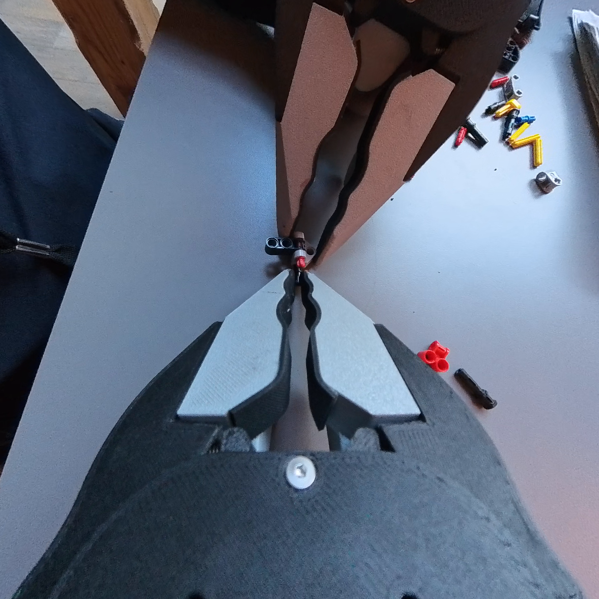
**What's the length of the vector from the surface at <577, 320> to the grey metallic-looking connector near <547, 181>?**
approx 10.0cm

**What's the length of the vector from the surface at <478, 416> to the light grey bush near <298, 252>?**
approx 13.8cm

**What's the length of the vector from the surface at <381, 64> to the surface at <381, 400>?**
approx 15.3cm

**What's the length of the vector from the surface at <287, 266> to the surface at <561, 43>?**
approx 33.1cm

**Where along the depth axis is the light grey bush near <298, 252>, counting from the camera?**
That's 14.3cm.

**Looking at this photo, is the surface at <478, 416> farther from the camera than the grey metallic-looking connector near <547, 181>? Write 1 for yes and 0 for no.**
0

